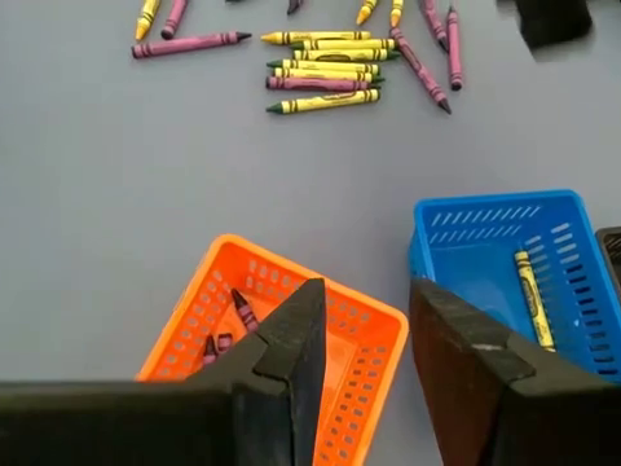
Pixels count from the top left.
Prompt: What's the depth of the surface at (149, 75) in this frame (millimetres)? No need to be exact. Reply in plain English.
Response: Roughly 324 millimeters.

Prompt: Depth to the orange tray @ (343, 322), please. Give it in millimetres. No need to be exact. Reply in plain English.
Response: Estimated at 251 millimeters.

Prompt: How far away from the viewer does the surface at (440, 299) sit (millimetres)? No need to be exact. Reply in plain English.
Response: Close to 89 millimeters.

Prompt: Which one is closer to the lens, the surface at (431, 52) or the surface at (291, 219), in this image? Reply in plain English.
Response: The surface at (291, 219) is closer to the camera.

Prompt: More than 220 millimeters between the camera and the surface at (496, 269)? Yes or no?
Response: yes

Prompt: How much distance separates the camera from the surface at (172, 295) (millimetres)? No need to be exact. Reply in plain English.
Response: Looks like 270 millimeters.

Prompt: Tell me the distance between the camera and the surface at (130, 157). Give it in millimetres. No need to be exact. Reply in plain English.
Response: About 300 millimeters from the camera.

